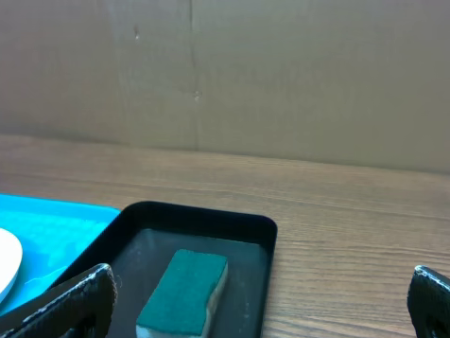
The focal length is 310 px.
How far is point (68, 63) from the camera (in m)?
0.580
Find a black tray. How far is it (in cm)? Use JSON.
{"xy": [156, 228], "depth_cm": 39.4}
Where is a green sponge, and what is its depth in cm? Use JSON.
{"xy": [175, 317], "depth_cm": 25.2}
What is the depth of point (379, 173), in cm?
58.5
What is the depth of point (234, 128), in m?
0.598
